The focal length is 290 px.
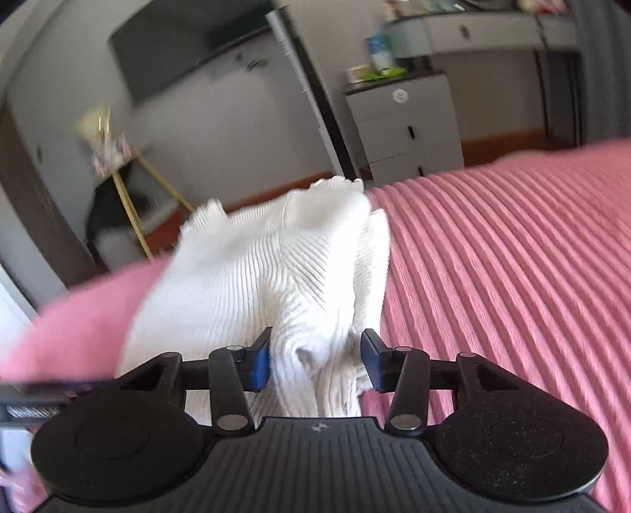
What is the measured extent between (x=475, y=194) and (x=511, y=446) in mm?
230

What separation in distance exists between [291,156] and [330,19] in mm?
823

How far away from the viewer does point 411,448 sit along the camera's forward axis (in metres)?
0.047

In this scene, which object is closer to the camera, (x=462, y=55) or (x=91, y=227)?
(x=462, y=55)

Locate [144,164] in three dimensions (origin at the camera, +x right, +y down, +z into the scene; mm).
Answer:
(-1171, -692, 1626)

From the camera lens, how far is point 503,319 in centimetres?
13.6

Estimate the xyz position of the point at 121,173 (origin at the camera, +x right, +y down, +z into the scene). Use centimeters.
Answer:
(-126.4, -60.0, 149.6)

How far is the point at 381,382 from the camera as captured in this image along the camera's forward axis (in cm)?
9.8

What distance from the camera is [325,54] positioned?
113.8cm

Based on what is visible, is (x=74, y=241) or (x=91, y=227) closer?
(x=91, y=227)

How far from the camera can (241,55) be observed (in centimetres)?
122.3

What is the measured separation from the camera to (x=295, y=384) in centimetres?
11.5

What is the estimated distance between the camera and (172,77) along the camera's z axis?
3.980ft

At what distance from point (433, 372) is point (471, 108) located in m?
1.620

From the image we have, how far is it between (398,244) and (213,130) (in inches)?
65.36

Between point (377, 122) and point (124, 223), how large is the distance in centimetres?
163.4

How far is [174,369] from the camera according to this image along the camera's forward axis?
0.253ft

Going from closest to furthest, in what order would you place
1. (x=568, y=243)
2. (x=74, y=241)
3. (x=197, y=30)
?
(x=568, y=243) < (x=197, y=30) < (x=74, y=241)

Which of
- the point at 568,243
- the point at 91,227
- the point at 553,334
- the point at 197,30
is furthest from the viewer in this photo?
the point at 91,227

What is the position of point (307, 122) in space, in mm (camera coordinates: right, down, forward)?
(-65, -792, 1465)

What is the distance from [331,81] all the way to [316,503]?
4.910 ft

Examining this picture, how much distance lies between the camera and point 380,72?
100.9 centimetres
